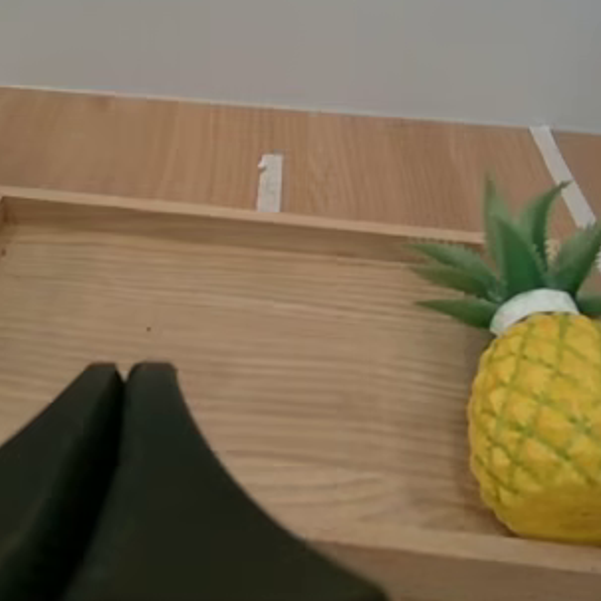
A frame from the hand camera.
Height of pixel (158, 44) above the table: 4 cm.
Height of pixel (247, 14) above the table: 6 cm.
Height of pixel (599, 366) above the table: 7 cm.
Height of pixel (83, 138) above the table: 0 cm.
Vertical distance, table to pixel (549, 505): 4 cm.
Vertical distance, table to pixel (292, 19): 6 cm.
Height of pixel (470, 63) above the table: 4 cm.
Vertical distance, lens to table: 23 cm.
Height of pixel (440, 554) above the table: 2 cm.
